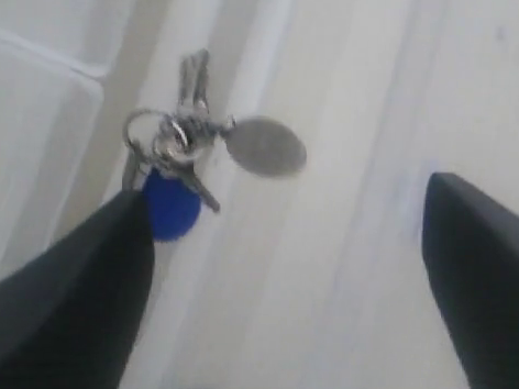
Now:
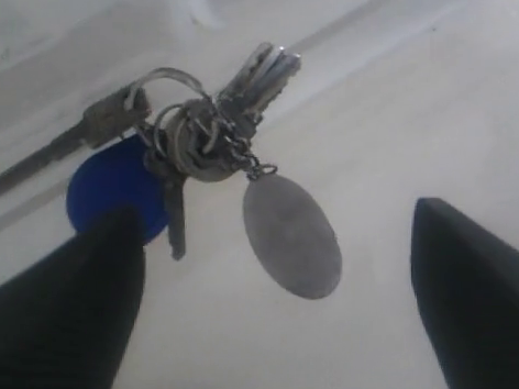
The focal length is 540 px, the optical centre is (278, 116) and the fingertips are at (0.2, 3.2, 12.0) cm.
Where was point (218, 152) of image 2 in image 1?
[195, 136]
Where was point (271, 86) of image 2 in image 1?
[201, 80]
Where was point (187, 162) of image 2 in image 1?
[182, 156]
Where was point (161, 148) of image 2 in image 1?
[165, 162]
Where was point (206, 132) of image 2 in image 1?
[180, 131]
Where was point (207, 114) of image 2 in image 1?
[174, 121]
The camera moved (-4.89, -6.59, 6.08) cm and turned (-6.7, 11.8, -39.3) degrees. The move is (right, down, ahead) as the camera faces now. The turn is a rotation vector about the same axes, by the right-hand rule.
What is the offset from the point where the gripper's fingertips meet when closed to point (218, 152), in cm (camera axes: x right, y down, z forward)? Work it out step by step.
In image 1: (195, 136)
Lens distortion: small
Corrected for the turn = (195, 136) rotated by (6.7, -11.8, 39.3) degrees = (112, -22)
Disparity in y = -22 - 152 = -174 px
Pixels from centre = -22 - 116 = -138 px
Depth = (focal length * move down - pixels from centre * move ahead) / disparity = (540 * (-6.59) - (-138) * 6.08) / (-174) = (-3558.6 - (-839.04)) / (-174) = -2719.56 / (-174) = 15.6 cm
Right of the camera = (x - centre x) * depth / focal length = (218 - 278) * 15.6 / 540 = -1.7 cm
Down from the camera = (y - centre y) * depth / focal length = (152 - 116) * 15.6 / 540 = 1.0 cm
Offset = (right, down, depth) - fingertips = (-1.7, 1.0, 15.6) - (0.2, 3.2, 12.0) = (-1.9, -2.2, 3.6) cm
Between the fingers? no
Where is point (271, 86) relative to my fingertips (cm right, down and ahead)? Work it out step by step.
In image 1: (201, 80)
Lens distortion: small
Corrected for the turn = (201, 80) rotated by (6.7, -11.8, 39.3) degrees = (154, -64)
Disparity in y = -64 - 86 = -150 px
Pixels from centre = -64 - 116 = -180 px
Depth = (focal length * move down - pixels from centre * move ahead) / disparity = (540 * (-6.59) - (-180) * 6.08) / (-150) = (-3558.6 - (-1094.4)) / (-150) = -2464.2 / (-150) = 16.4 cm
Right of the camera = (x - centre x) * depth / focal length = (271 - 278) * 16.4 / 540 = -0.2 cm
Down from the camera = (y - centre y) * depth / focal length = (86 - 116) * 16.4 / 540 = -0.9 cm
Offset = (right, down, depth) - fingertips = (-0.2, -0.9, 16.4) - (0.2, 3.2, 12.0) = (-0.4, -4.1, 4.4) cm
Between the fingers? no
